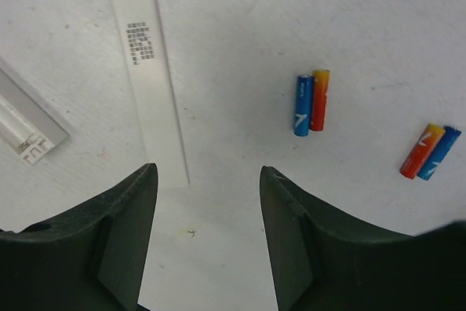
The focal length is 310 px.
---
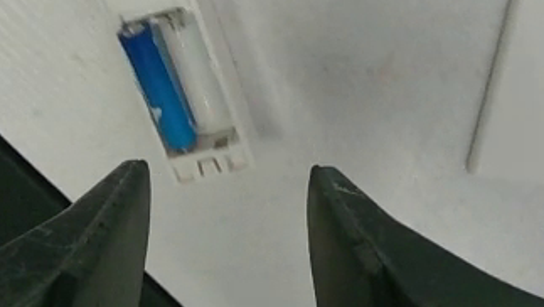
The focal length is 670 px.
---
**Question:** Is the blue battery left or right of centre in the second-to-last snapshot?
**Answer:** Right

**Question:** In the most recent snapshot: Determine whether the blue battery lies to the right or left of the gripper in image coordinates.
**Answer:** Left

